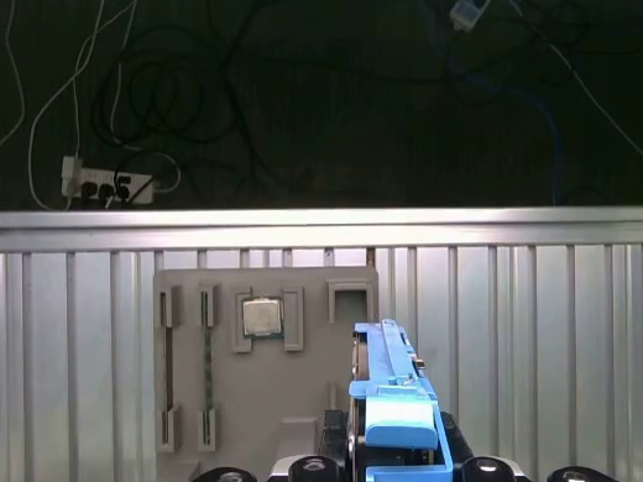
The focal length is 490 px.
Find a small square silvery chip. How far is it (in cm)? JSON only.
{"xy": [261, 317], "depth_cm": 44.2}
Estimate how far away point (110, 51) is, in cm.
125.4
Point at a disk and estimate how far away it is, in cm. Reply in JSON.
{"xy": [391, 388], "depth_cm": 13.9}
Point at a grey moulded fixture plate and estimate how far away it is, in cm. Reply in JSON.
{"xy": [255, 397], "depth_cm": 45.1}
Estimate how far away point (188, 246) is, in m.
0.455
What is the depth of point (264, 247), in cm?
46.1
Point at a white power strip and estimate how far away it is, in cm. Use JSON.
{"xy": [100, 184], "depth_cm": 124.7}
